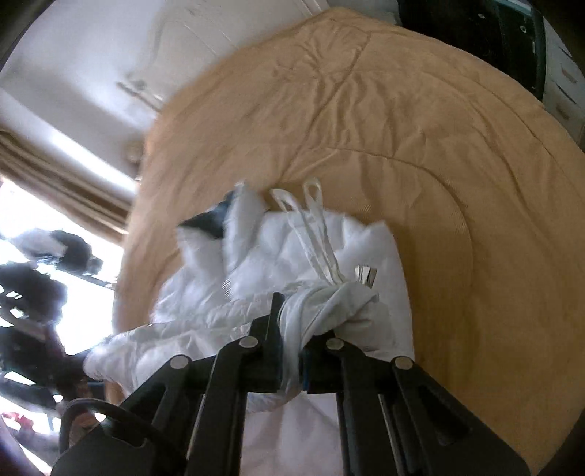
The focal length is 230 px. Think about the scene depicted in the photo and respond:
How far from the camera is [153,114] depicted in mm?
1169

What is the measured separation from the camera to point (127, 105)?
3.409 ft

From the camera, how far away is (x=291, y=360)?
0.079m

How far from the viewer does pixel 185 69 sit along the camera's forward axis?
975mm

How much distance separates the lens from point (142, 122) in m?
1.195

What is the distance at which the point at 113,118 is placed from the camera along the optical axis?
1074 mm

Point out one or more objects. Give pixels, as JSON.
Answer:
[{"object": "white wall", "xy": [109, 54]}, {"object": "tan bedspread", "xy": [402, 128]}, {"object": "jacket", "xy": [310, 256]}]

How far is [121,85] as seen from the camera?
35.36 inches

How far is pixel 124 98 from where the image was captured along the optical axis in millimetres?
987
